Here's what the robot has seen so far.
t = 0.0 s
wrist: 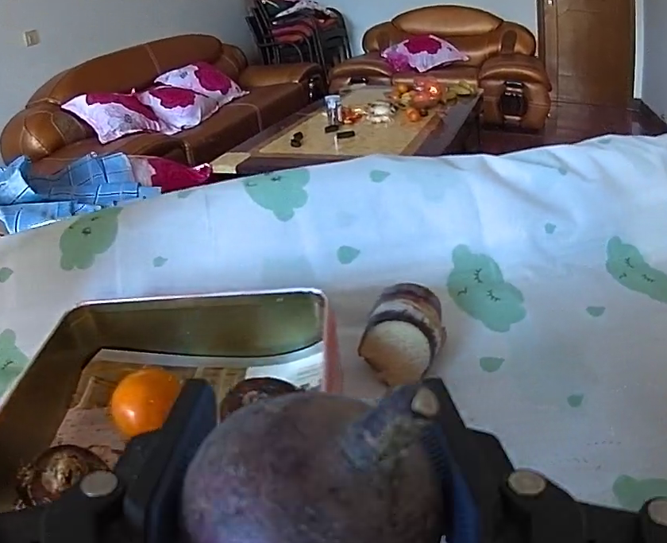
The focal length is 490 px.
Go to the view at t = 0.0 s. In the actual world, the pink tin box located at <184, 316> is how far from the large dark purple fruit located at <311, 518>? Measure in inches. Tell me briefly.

Close to 7.8 in.

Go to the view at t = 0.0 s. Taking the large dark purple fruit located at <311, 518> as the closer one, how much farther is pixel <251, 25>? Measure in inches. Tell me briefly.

About 147.3 in further away.

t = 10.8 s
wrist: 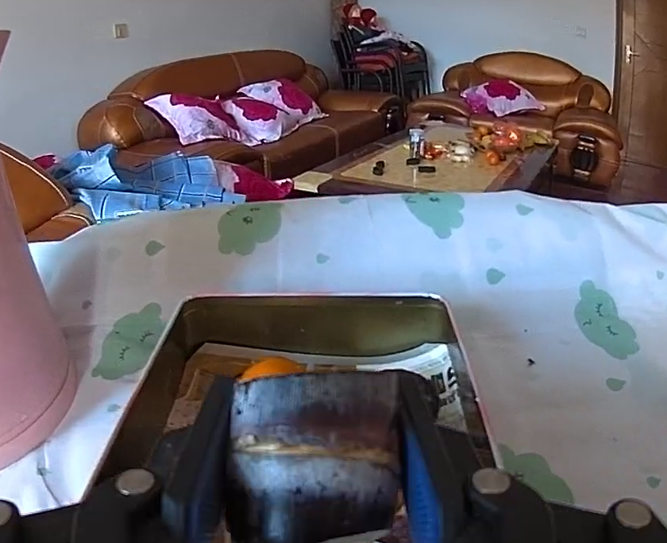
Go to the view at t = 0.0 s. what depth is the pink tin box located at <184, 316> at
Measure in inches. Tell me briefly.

The camera is 9.9 in from the pink tin box located at <184, 316>.

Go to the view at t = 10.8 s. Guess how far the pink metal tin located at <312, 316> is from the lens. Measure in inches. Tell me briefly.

The pink metal tin located at <312, 316> sits about 11.1 in away.

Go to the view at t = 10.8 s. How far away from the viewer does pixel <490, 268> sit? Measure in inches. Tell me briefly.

13.0 in from the camera.

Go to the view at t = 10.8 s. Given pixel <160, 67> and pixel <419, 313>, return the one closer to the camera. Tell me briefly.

I'd say pixel <419, 313>.

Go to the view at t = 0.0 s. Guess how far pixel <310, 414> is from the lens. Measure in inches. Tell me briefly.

It's about 3.2 in away.

